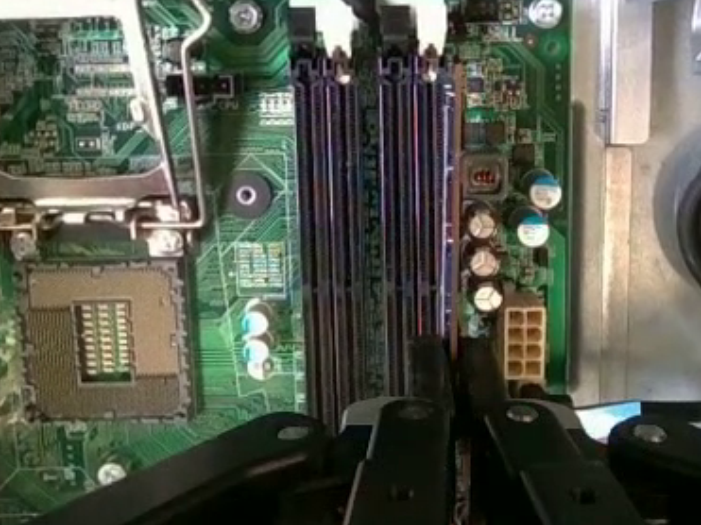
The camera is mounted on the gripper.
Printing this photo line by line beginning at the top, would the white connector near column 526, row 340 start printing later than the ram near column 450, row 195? yes
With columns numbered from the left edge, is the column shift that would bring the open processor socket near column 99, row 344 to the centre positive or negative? positive
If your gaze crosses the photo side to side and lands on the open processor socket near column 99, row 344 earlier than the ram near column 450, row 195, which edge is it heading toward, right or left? right
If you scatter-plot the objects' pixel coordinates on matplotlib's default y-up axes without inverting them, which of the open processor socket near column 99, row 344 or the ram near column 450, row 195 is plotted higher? the open processor socket
